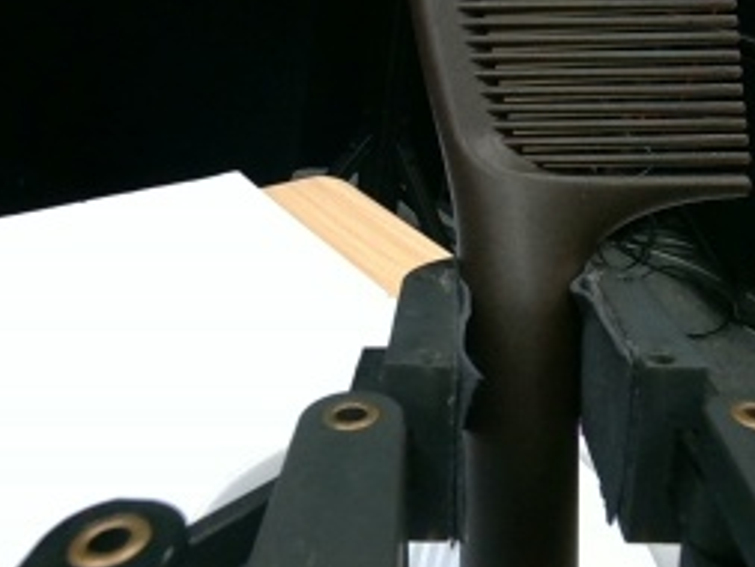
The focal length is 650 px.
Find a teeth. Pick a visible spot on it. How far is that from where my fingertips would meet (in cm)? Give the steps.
Where the fingertips would meet: pixel (515, 314), depth ≈ 11.2 cm
Teeth: pixel (598, 4), depth ≈ 9.8 cm
Ahead = object depth - fingertip depth = 9.8 - 11.2 = -1.4 cm
Right of the fingertips ≈ 1.1 cm
Down from the fingertips ≈ -4.8 cm
Distance = sqrt(ahead^2 + right^2 + down^2) = sqrt((-1.4)^2 + 1.1^2 + (-4.8)^2) = 5.1 cm
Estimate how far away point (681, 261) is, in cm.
189.5
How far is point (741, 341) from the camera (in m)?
1.67
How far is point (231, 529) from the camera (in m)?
0.07
